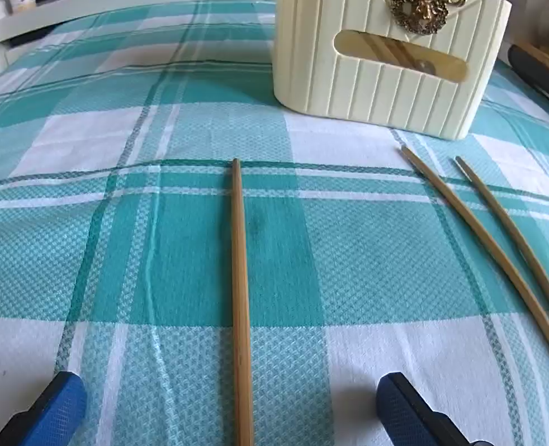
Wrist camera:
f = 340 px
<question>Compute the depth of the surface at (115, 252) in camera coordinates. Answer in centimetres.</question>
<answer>13.6 centimetres</answer>
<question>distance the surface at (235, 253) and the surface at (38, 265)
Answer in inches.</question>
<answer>3.5 inches</answer>
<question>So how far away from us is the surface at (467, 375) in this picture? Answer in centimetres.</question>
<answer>11.3 centimetres</answer>
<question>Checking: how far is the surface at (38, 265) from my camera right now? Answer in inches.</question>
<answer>5.0 inches</answer>
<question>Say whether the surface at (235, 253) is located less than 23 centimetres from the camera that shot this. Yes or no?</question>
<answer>Yes</answer>
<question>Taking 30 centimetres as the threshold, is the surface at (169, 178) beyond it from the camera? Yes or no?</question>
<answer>No</answer>
